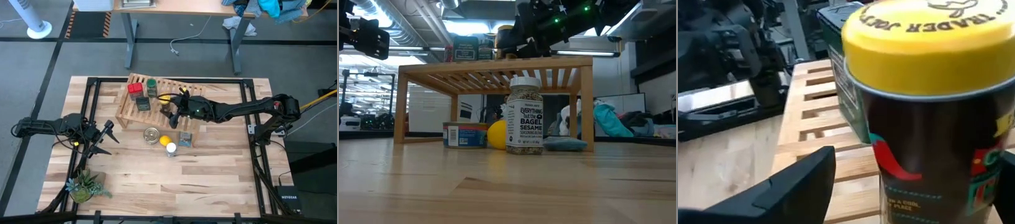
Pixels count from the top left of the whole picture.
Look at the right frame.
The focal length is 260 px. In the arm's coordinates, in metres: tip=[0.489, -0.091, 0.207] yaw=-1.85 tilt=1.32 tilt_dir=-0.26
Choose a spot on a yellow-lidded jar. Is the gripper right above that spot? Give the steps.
Yellow-lidded jar: at (939, 125)
Where the gripper would land: (913, 219)
Offset right in the image ≈ 0.006 m
Offset up in the image ≈ -0.028 m, after correcting for the viewing angle (in raw pixels, the point is above the landing spot)
Image right, in the arm's axes = (cos(yaw), sin(yaw)) = (cos(-1.85), sin(-1.85)) = (-0.276, -0.961)
Image up, in the arm's axes = (-sin(yaw), cos(yaw)) = (0.961, -0.276)
Move = offset right · image right + offset up · image up = 0.006 · (-0.276, -0.961) + (-0.028) · (0.961, -0.276) = (-0.029, 0.002) m
Goal = tip + move = (0.489, -0.091) + (-0.029, 0.002) = (0.460, -0.089) m
Distance to move = √((-0.029)² + 0.002²) = 0.029 m
Lined up (within 0.02 m)? 0.029 ≥ 0.02, so no
